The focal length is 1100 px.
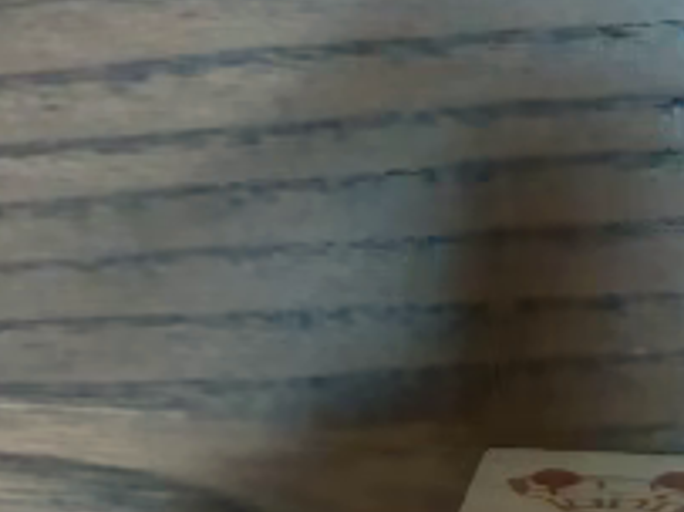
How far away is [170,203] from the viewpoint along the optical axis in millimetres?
119

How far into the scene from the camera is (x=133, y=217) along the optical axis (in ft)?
0.394

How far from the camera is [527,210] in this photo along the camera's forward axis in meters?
0.111

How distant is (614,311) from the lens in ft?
0.360

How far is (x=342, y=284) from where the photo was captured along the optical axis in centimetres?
11.6

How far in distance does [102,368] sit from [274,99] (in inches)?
1.31

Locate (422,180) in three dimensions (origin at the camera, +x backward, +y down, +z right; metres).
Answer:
(-0.113, -0.008, 0.009)

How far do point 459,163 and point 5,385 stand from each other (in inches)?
2.08

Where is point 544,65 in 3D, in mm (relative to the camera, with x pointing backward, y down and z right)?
(-110, -19, 21)

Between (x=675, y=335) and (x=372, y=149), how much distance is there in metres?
0.036

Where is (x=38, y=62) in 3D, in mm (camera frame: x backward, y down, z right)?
(-121, -20, -30)

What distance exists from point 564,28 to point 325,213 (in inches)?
1.22

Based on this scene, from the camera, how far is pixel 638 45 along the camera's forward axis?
0.107 m

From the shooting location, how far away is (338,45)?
0.375 ft

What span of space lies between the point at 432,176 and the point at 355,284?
0.045 ft

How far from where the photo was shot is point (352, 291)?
0.380 ft

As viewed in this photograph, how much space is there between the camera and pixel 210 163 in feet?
0.387
